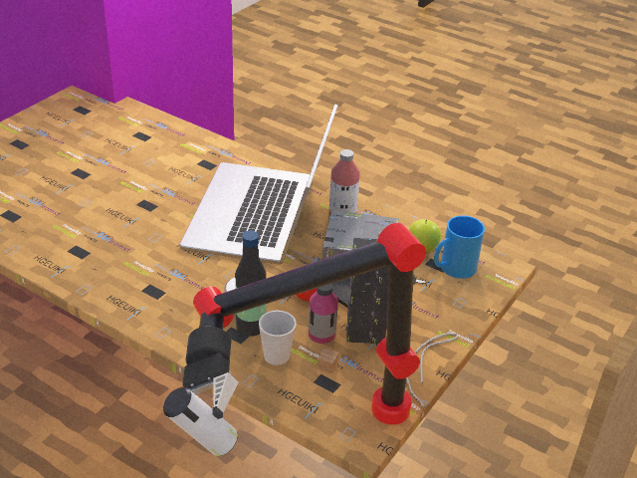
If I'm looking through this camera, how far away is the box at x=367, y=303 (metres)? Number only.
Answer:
1.75
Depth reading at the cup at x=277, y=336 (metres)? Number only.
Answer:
1.70
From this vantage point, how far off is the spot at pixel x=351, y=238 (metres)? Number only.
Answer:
2.00
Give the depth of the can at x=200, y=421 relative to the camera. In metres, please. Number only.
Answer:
1.41
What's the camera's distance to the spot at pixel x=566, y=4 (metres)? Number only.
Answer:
5.23
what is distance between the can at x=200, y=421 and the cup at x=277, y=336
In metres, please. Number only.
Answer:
0.32
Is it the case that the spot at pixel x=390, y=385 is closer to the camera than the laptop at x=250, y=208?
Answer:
Yes
